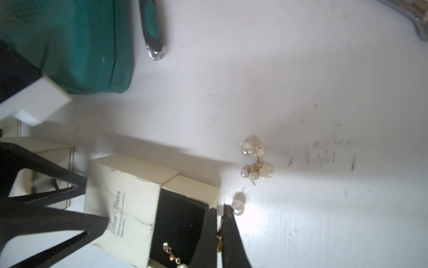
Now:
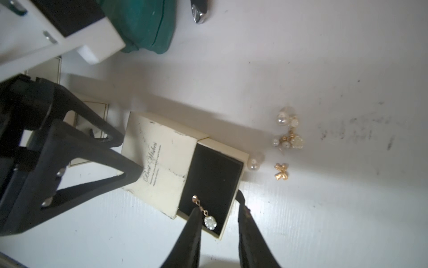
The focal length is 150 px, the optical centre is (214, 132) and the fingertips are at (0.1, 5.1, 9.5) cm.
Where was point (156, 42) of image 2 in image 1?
[112, 84]
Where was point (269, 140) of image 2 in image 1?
[238, 171]
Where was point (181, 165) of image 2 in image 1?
[147, 213]
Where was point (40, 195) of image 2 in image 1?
out of view
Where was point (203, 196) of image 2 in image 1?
[175, 243]
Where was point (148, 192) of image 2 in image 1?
[116, 245]
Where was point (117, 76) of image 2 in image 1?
[80, 118]
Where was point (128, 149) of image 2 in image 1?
[91, 200]
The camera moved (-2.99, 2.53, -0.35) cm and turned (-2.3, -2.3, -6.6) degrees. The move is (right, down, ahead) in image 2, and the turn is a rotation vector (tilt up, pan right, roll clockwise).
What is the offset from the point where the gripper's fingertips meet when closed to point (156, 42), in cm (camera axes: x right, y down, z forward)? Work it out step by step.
In image 1: (112, 84)
Lens distortion: small
Without the rotation = (112, 84) rotated by (2.3, 2.3, 6.6) degrees = (126, 68)
Shift in x = 126 − 156 = -30 px
Pixels from centre = 126 − 214 = -88 px
Depth = (focal length × move right − pixels from centre × move ahead) ÷ shift = (150 × (-2.99) − (-88) × (-0.35)) ÷ (-30) = (-448.5 − 30.8) ÷ (-30) = -479.3 ÷ (-30) = 16.0 cm
Right of the camera ≈ -6.2 cm
Down from the camera ≈ -9.0 cm
From the fingertips = (right, down, depth) − fingertips = (-6.2, -9.0, 16.0) − (0.1, 5.1, 9.5) = (-6.3, -14.1, 6.5) cm
Between the fingers? no
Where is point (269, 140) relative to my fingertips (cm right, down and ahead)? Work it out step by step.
In image 1: (238, 171)
Lens distortion: small
Without the rotation = (238, 171) rotated by (2.3, 2.3, 6.6) degrees = (240, 168)
Shift in x = 240 − 269 = -29 px
Pixels from centre = 240 − 214 = 26 px
Depth = (focal length × move right − pixels from centre × move ahead) ÷ shift = (150 × (-2.99) − 26 × (-0.35)) ÷ (-29) = (-448.5 − (-9.1)) ÷ (-29) = -439.4 ÷ (-29) = 15.2 cm
Right of the camera = (x − centre x) × depth ÷ focal length = (269 − 214) × 15.2 ÷ 150 = 5.6 cm
Down from the camera = (y − centre y) × depth ÷ focal length = (140 − 132) × 15.2 ÷ 150 = 0.8 cm
From the fingertips = (right, down, depth) − fingertips = (5.6, 0.8, 15.2) − (0.1, 5.1, 9.5) = (5.5, -4.3, 5.7) cm
Between the fingers? no
